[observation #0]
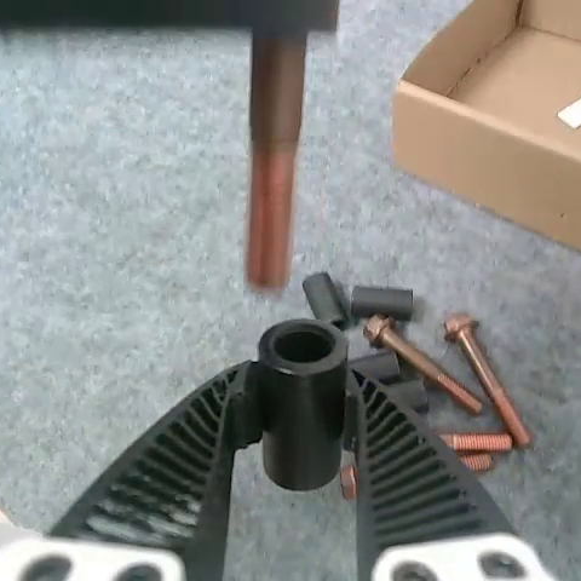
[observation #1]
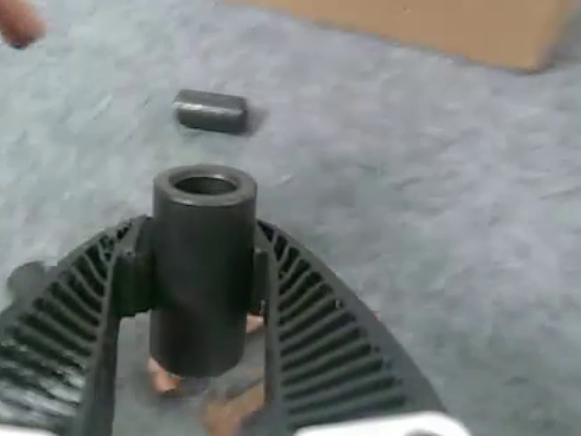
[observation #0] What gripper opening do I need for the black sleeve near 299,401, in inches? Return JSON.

{"result_in": 0.8}

